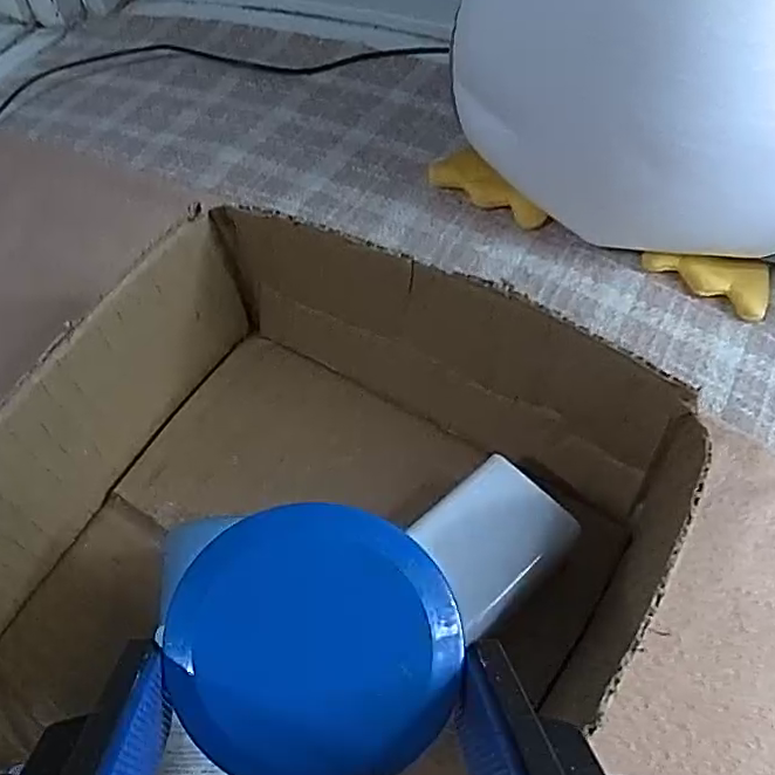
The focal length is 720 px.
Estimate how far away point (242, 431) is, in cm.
24.3
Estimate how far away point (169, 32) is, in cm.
41.0
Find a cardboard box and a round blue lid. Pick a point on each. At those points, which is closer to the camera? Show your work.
Cardboard box: at (271, 359), depth ≈ 25.6 cm
Round blue lid: at (309, 633), depth ≈ 11.2 cm
Compare the depths: 11.2 < 25.6
Closer to the camera: round blue lid
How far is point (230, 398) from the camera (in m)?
0.25
